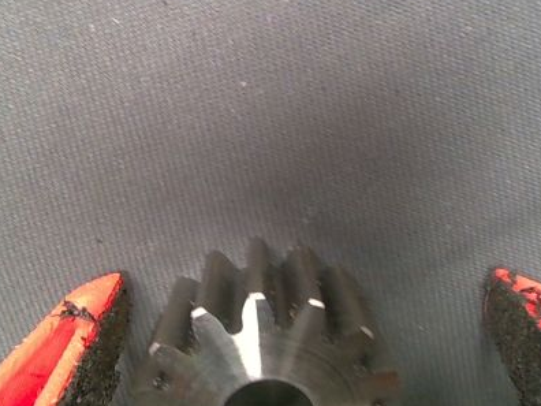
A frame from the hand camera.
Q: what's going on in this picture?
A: a dark metal gear with a hole in its middle sits on a grey textured surface between two worn red and black gripper fingers.
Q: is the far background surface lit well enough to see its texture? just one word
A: yes
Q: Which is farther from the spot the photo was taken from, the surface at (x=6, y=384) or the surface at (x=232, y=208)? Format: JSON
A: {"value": "surface at (x=232, y=208)"}
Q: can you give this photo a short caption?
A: metal gear between gripper fingers
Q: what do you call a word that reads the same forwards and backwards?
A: it's called a palindrome, like "level".
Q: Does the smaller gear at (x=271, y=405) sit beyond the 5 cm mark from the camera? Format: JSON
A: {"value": true}
